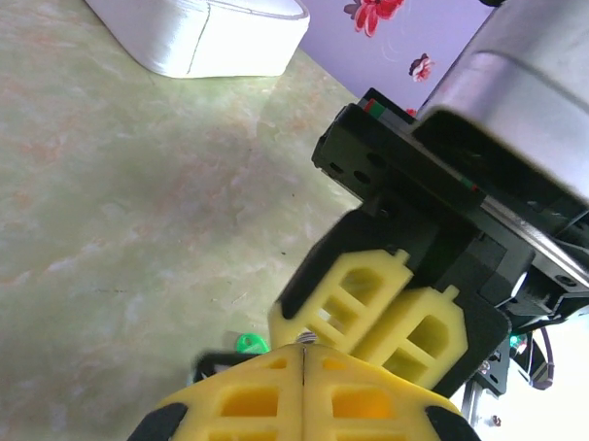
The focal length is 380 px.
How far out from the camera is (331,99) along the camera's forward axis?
627 millimetres

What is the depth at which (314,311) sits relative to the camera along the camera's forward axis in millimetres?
110

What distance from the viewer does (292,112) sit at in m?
0.532

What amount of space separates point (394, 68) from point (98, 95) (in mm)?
511

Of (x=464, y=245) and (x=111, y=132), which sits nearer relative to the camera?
(x=464, y=245)

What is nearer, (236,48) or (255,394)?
(255,394)

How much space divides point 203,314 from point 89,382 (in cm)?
8.3

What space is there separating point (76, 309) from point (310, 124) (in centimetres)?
38.6

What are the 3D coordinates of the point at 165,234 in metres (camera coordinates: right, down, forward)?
(-0.102, 0.011, 0.303)

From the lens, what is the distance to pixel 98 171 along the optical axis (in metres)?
0.308

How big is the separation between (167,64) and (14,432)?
0.364 meters

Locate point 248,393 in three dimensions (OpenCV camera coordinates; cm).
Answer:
(-0.9, 3.3, 7.2)

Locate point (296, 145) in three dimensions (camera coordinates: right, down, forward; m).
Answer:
(0.003, -0.095, 0.483)

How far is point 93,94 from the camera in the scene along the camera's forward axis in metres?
0.359

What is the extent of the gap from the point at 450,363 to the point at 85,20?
495mm

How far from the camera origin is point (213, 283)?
29.7 centimetres

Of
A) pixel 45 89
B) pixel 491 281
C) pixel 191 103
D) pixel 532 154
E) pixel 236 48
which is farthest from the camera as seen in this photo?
pixel 236 48

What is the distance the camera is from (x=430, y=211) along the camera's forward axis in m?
0.114

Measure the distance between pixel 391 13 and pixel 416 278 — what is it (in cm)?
66.3

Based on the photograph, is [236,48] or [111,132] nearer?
[111,132]

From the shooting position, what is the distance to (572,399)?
0.440 metres

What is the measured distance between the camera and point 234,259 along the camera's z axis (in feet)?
1.056

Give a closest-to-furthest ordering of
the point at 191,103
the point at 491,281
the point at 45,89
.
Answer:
the point at 491,281
the point at 45,89
the point at 191,103
